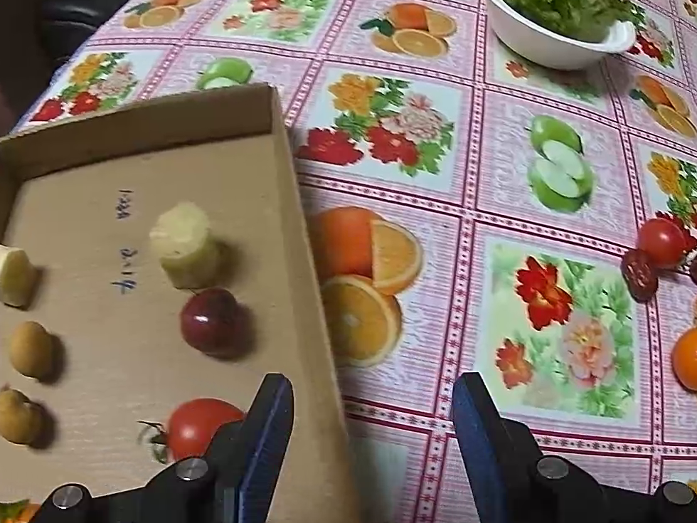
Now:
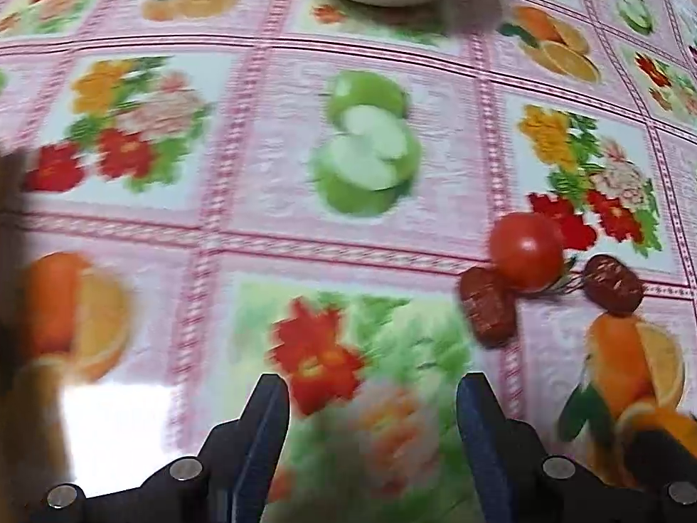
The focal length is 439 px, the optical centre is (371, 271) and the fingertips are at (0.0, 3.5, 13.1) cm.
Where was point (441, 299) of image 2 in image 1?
[612, 268]
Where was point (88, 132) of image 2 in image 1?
[353, 126]
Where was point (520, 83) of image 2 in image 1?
[646, 136]
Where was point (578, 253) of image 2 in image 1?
[687, 253]
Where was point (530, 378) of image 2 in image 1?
[662, 324]
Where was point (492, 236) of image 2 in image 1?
[639, 234]
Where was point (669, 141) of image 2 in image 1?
out of view
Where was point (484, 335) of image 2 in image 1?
[637, 293]
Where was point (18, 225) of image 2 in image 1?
[302, 182]
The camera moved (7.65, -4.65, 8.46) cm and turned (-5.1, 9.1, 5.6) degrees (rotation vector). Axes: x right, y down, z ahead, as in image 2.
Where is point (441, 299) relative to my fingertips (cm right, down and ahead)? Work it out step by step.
In image 1: (612, 268)
Lens distortion: large, but it has little effect on this depth
Without the rotation = (612, 268) rotated by (5.1, -9.1, -5.6) degrees = (526, 212)
Parallax in y = 212 − 299 = -87 px
Pixels from centre = 212 − 271 = -59 px
Depth = (focal length × move down − pixels from centre × move ahead) / parallax = (439 × (-4.65) − (-59) × 8.46) / (-87) = (-2041.35 − (-499.14)) / (-87) = -1542.21 / (-87) = 17.7 cm
Right of the camera = (x − centre x) × depth / focal length = (441 − 371) × 17.7 / 439 = 2.8 cm
Down from the camera = (y − centre y) × depth / focal length = (299 − 271) × 17.7 / 439 = 1.1 cm
Offset = (right, down, depth) − fingertips = (2.8, 1.1, 17.7) − (0.0, 3.5, 13.1) = (2.8, -2.4, 4.6) cm
Would closing now pinch that exact spot? no
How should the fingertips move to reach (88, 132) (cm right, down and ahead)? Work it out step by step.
In image 1: (353, 126)
Lens distortion: too large to triangulate
Depth ≈ 17.6 cm
Right of the camera ≈ -13.9 cm
Down from the camera ≈ -6.8 cm
Offset = (right, down, depth) − fingertips = (-13.9, -6.8, 17.6) − (0.0, 3.5, 13.1) = (-13.9, -10.3, 4.5) cm
Would closing now pinch that exact spot? no
